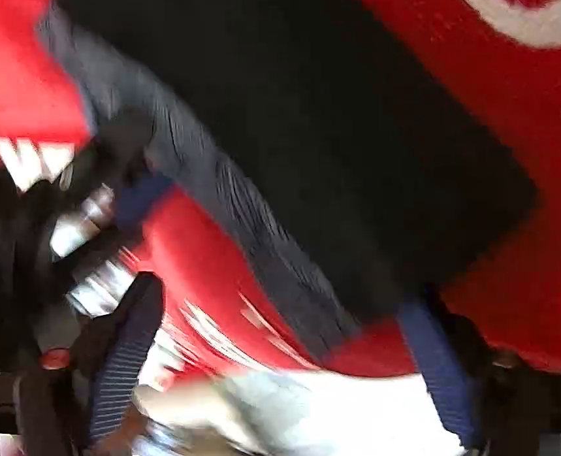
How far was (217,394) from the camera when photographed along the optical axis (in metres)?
1.596

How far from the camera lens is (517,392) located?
66 millimetres

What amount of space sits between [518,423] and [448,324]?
1.41 inches

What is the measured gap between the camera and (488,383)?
7.0 cm

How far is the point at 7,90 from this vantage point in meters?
0.513

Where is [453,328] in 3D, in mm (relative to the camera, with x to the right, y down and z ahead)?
(42, 26, 90)

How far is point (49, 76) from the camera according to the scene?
0.501 m

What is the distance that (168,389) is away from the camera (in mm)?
1477

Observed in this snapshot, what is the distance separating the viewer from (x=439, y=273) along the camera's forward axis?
10.8 cm

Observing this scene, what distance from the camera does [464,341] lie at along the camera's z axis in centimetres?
8.5

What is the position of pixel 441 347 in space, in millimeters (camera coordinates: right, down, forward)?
(37, 29, 86)

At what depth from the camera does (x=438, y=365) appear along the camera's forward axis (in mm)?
87

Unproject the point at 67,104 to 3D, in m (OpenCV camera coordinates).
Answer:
(-0.362, -0.198, 0.592)
